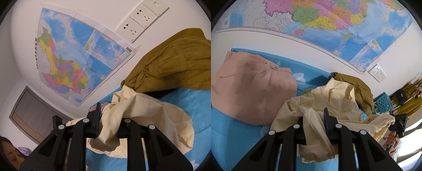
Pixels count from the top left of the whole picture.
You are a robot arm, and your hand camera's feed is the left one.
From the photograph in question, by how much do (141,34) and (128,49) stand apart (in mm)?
91

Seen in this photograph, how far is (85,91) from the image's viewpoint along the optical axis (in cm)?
65.1

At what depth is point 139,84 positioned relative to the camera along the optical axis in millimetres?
304

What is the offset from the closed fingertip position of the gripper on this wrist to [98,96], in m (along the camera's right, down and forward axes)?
(-0.059, 0.045, 0.529)

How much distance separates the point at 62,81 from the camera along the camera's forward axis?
2.077 ft

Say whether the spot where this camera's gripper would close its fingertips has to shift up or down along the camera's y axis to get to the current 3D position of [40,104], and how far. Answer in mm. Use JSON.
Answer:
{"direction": "down", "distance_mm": 335}

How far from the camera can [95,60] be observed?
40.5 centimetres

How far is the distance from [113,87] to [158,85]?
33.1 cm

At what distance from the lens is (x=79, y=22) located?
0.849 ft

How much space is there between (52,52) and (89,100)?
1.771 feet

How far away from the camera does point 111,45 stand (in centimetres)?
32.2

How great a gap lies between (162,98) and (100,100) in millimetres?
544

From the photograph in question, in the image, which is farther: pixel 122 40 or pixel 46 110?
pixel 46 110

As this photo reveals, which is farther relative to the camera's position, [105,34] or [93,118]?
[105,34]

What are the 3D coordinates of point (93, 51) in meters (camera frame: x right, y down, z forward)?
(-0.063, -0.168, 0.367)

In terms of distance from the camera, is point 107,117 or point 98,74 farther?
point 98,74

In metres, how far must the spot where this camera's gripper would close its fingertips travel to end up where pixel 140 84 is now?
0.224

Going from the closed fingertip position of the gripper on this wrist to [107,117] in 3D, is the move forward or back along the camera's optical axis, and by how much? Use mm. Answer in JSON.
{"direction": "back", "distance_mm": 47}

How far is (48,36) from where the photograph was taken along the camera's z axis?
0.324m

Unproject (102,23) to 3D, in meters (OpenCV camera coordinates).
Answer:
(-0.012, -0.251, 0.251)

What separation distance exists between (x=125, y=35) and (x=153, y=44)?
0.411 ft

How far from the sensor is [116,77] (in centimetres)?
45.8

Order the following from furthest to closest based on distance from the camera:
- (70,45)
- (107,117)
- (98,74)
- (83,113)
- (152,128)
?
(83,113)
(98,74)
(70,45)
(107,117)
(152,128)

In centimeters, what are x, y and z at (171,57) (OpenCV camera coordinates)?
(19.3, -8.2, 16.7)

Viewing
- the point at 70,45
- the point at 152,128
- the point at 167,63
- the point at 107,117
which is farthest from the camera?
the point at 70,45

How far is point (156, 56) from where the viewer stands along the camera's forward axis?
23.6cm

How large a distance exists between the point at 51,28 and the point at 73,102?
822mm
